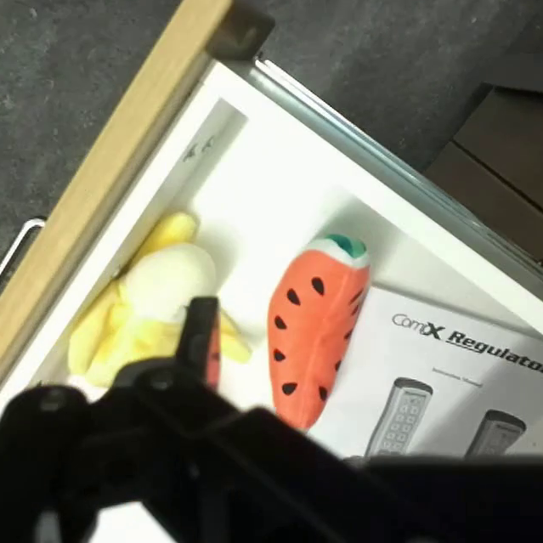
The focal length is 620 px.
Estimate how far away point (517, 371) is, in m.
0.40
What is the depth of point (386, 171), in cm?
33.5
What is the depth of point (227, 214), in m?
0.41
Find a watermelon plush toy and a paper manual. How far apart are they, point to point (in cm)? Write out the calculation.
Watermelon plush toy: at (316, 299), depth ≈ 35.7 cm
Paper manual: at (444, 387), depth ≈ 41.5 cm
Gap in the image plane ≈ 11.1 cm
Depth gap = 41.5 - 35.7 = 5.8 cm
Straight-line distance = sqrt(gap in the image plane^2 + depth gap^2) = sqrt(11.1^2 + 5.8^2) = 12.5 cm
